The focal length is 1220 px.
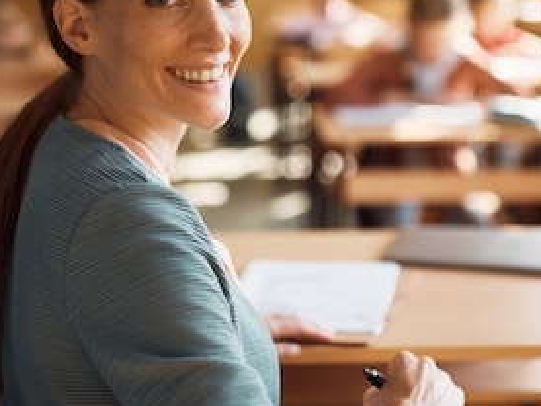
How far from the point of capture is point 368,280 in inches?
75.0

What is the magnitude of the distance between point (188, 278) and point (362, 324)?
0.67 metres

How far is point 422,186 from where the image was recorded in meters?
3.43

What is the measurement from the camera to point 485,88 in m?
4.36

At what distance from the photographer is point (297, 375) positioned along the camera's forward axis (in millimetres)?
1945

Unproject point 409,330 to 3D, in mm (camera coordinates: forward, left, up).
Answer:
(1701, -194, -179)

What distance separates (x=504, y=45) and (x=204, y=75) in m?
4.81

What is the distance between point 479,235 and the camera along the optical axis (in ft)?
7.05

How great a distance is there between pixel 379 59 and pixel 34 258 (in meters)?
3.35

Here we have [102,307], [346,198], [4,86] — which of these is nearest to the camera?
[102,307]

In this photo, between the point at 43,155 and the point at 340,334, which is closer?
the point at 43,155

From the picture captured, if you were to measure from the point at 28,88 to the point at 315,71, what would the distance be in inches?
51.9

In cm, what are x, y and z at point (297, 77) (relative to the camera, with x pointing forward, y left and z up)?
(580, -13, 60)

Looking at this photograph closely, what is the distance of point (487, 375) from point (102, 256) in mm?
1062

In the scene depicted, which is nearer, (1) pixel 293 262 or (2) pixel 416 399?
(2) pixel 416 399

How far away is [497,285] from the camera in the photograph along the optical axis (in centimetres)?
192

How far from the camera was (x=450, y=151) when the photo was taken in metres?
4.06

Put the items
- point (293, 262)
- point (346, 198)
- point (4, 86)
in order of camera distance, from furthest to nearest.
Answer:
point (4, 86) > point (346, 198) > point (293, 262)

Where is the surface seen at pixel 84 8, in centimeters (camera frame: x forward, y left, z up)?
(123, 19, 20)

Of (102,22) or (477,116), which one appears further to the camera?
(477,116)

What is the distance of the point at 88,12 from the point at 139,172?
0.19 m

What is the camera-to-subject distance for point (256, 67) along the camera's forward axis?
408 inches

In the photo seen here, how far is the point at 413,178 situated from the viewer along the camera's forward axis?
3425 millimetres
